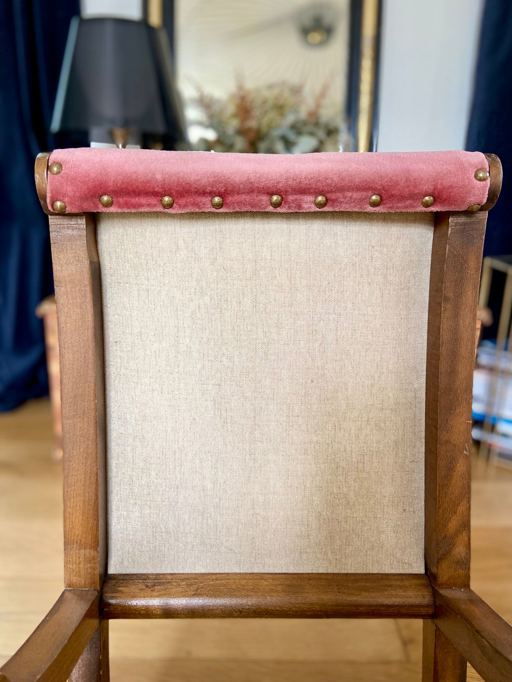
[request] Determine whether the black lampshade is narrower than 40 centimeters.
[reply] yep
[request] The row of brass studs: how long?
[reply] 42.7 centimeters
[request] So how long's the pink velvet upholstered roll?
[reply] 43.8 centimeters
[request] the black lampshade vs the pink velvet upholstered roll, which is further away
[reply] the black lampshade
